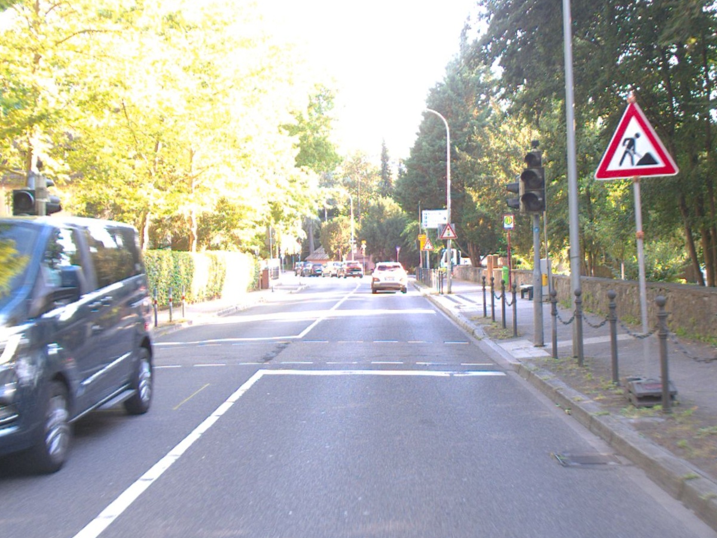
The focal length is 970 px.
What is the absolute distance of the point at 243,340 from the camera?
2073 centimetres

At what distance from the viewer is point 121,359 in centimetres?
946

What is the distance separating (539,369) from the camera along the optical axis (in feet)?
43.4

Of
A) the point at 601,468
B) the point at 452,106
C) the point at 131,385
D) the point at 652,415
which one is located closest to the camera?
the point at 601,468

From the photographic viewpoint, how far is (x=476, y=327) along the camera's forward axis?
2220 centimetres

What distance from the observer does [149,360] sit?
10796 millimetres

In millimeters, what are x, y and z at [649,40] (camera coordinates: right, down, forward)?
(6078, -4539, 19948)

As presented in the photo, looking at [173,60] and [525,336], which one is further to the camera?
[173,60]

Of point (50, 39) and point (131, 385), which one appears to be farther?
point (50, 39)

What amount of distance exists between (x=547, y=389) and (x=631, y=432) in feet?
11.6

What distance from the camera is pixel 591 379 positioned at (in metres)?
11.7

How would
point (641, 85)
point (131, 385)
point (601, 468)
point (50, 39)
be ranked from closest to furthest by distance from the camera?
point (601, 468) < point (131, 385) < point (641, 85) < point (50, 39)

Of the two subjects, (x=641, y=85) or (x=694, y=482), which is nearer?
(x=694, y=482)

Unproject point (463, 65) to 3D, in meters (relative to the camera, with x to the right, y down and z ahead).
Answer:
(1.98, -3.66, 18.14)

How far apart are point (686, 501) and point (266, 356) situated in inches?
427

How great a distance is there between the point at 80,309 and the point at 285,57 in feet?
106

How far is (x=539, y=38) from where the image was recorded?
1657cm

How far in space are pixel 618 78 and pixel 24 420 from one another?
18.1 metres

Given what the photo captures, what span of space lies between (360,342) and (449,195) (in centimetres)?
5392

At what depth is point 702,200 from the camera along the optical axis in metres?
25.7

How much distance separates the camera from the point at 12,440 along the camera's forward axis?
23.9ft

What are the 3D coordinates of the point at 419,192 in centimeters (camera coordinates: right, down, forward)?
(462, -552, 7270)

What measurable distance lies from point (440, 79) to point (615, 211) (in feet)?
163
